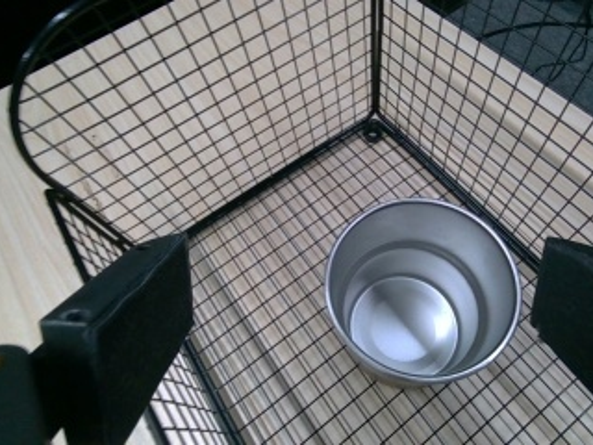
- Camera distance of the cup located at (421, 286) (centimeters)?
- 24.4 cm
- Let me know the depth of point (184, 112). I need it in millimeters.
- 352 mm
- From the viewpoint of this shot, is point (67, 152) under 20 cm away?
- no
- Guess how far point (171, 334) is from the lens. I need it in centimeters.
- 8.2 cm
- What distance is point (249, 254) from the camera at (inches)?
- 10.9 in
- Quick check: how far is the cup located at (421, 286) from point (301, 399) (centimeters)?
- 9.8 cm
